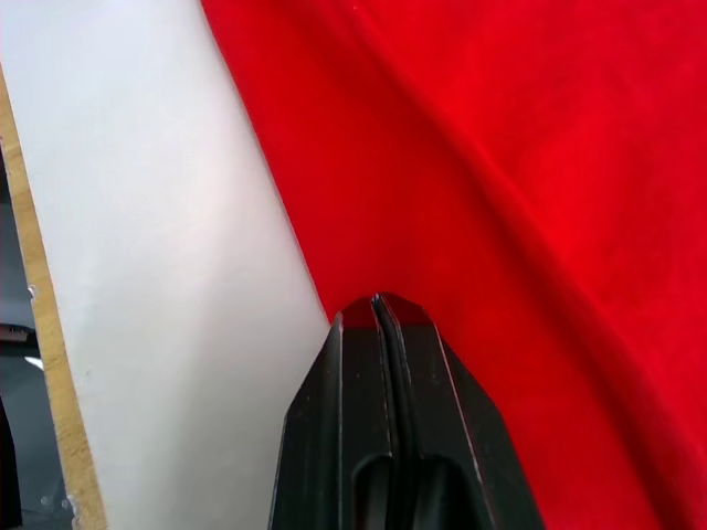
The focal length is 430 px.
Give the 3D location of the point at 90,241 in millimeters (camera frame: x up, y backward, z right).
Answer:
(5, -110, -67)

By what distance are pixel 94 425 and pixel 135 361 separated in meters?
0.015

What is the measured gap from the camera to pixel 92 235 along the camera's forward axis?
0.111 m

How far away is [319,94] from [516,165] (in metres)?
0.055

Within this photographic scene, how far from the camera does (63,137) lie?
0.410 ft

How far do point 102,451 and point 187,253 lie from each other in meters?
0.047

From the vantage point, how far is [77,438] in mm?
88

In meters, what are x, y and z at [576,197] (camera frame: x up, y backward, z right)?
(0.015, -0.096, 0.050)

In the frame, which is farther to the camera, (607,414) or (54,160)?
(54,160)

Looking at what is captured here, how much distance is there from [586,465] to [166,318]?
94mm

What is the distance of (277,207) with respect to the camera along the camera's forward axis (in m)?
0.109

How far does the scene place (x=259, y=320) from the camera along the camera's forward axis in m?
0.103

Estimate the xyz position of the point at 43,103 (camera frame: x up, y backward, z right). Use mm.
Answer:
(49, -132, -96)

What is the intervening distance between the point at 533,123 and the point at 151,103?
0.347 feet

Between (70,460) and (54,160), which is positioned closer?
(70,460)

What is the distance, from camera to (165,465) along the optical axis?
9.2cm

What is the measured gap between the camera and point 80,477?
0.086m

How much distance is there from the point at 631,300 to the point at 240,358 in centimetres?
8.5

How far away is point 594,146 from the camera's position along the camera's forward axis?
4.03 inches

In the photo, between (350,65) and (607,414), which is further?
(350,65)

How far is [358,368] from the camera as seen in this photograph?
66mm
